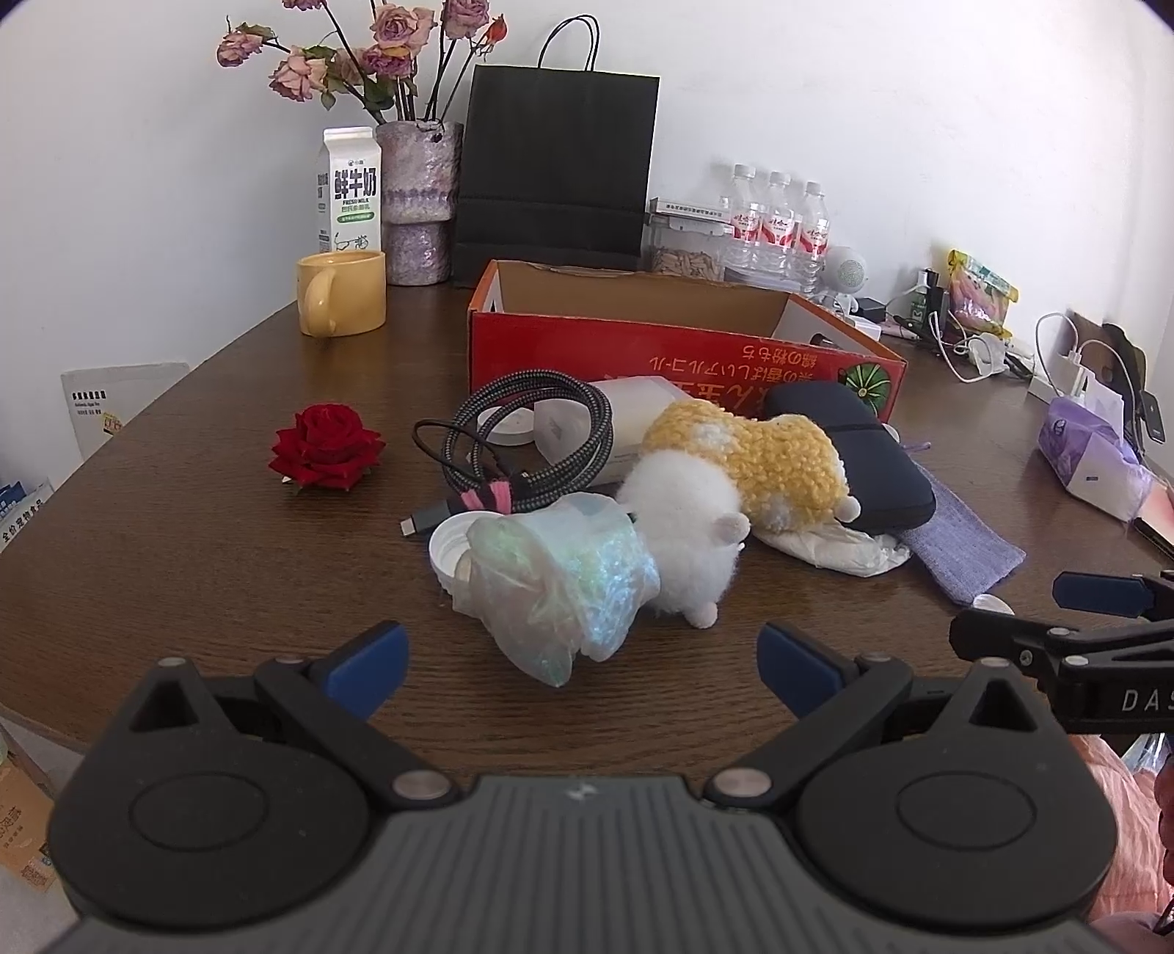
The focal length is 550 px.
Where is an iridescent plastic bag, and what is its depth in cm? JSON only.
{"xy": [560, 581], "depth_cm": 16.3}
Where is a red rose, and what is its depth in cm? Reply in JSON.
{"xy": [328, 448], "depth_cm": 26.1}
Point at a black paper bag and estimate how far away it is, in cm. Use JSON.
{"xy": [556, 157], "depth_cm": 63.5}
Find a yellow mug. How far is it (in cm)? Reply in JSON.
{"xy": [340, 286], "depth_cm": 46.9}
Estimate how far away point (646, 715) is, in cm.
18.1
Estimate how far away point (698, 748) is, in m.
0.170
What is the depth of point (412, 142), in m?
0.593
